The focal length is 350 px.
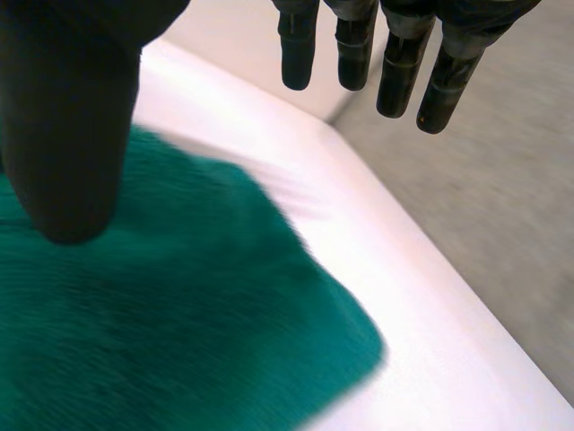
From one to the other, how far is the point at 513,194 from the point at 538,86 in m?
0.18

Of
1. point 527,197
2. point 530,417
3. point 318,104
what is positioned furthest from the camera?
point 318,104

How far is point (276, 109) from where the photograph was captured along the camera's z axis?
0.70 metres

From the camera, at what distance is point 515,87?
1.983 feet

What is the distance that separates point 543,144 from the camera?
56.1cm

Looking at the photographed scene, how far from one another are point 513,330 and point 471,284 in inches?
3.59

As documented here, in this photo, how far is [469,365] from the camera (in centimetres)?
39.8

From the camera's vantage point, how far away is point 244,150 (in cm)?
46.8

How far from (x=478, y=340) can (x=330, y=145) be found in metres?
0.44

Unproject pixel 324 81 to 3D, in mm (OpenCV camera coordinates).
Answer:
(92, -298, 802)

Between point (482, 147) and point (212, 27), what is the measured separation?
52.7 cm

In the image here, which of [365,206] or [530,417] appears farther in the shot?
[365,206]

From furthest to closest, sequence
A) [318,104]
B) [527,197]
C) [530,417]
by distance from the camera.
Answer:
[318,104], [527,197], [530,417]

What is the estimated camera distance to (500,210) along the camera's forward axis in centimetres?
59.0

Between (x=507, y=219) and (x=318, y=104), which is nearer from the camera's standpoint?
(x=507, y=219)

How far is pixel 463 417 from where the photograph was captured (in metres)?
0.32

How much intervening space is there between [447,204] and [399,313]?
0.34m

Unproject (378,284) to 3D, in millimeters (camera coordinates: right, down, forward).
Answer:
(113, 85, 418)

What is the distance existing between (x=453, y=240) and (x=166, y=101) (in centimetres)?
53.1

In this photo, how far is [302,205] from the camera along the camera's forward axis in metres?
0.45

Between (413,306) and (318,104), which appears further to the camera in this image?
(318,104)

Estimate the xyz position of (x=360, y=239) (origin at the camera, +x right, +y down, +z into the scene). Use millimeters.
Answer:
(105, 36, 482)

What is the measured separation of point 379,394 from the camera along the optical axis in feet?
0.90
